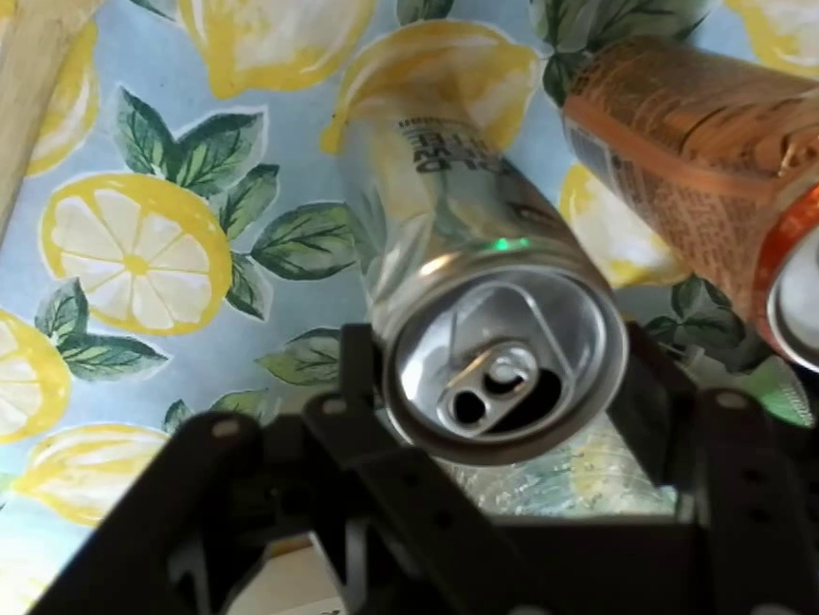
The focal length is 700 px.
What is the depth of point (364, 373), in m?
0.137
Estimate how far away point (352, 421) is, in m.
0.118
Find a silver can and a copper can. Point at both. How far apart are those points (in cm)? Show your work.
Silver can: pixel (495, 314), depth ≈ 14.6 cm
Copper can: pixel (798, 186), depth ≈ 15.1 cm
Gap in the image plane ≈ 7.2 cm
Depth gap = 15.1 − 14.6 = 0.5 cm
Distance = √(gap in the image plane² + depth gap²) = √(7.2² + 0.5²) = 7.2 cm
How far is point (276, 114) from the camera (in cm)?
27.0
